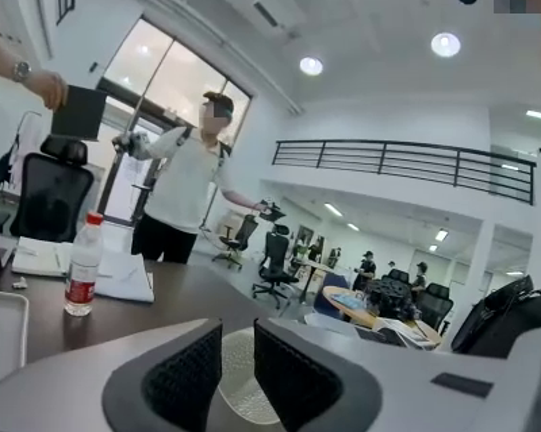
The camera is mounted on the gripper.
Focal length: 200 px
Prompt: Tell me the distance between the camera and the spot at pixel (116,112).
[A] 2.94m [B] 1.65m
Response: [A] 2.94m

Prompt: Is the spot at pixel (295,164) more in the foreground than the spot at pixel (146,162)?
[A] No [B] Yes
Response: [A] No

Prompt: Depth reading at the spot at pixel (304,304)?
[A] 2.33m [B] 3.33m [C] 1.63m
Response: [B] 3.33m

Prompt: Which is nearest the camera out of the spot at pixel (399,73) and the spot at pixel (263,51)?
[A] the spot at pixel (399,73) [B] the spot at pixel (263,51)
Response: [A] the spot at pixel (399,73)

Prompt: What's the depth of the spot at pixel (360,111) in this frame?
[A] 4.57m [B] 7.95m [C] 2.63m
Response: [A] 4.57m

